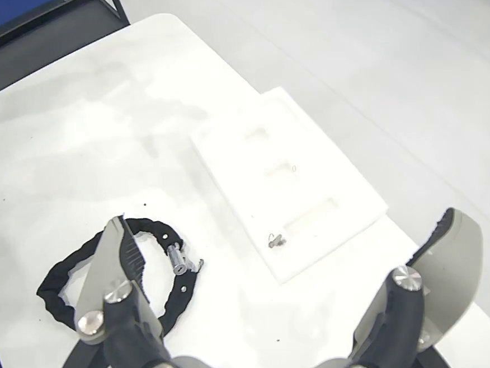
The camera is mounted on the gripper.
Input: Verify: width of the white foam tray located at (286, 181) > 90 mm?
Output: yes
Input: From where this photo was taken, how far away is the keyhole located at (180, 268), in millimetres? No need to be exact.
Output: Roughly 376 mm.
